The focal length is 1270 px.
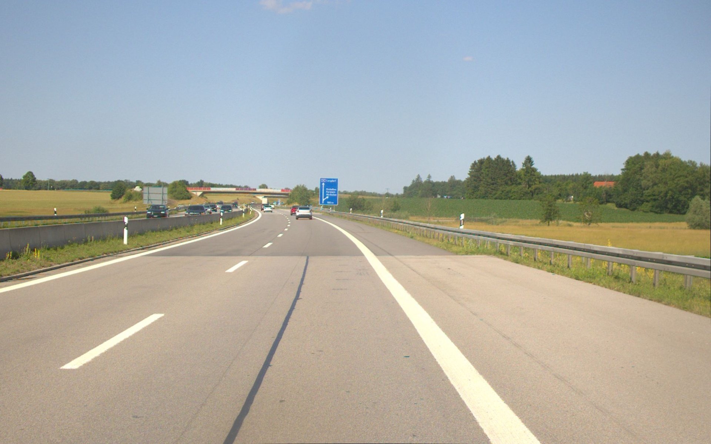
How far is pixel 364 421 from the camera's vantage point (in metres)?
9.13

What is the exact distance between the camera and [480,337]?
15.1 metres

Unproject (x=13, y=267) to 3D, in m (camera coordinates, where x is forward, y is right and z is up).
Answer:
(29.43, -7.88, -1.15)

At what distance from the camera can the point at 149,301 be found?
20377mm

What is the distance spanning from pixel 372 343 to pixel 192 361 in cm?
248

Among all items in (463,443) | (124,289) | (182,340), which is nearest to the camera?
(463,443)

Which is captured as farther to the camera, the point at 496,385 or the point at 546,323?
the point at 546,323

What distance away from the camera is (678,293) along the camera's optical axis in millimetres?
20621

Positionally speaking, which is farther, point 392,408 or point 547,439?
point 392,408

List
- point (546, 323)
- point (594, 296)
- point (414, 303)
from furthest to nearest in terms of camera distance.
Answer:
point (594, 296)
point (414, 303)
point (546, 323)

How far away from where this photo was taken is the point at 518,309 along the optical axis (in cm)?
1919

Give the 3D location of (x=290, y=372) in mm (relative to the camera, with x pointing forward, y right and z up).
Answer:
(11844, -584, -1434)

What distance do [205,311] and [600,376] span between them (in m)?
8.34

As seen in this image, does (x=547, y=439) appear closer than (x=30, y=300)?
Yes

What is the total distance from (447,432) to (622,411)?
5.47 ft

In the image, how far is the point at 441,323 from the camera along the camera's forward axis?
17.0m

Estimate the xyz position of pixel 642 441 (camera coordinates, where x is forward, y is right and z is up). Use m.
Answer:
(8.43, 1.92, -1.48)

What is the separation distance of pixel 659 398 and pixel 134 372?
188 inches

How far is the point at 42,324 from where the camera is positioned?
16.7m

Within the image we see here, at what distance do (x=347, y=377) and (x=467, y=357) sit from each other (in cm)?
197

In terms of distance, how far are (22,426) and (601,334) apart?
8.38 m

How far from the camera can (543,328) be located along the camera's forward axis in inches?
635

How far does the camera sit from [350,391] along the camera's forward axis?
10593mm
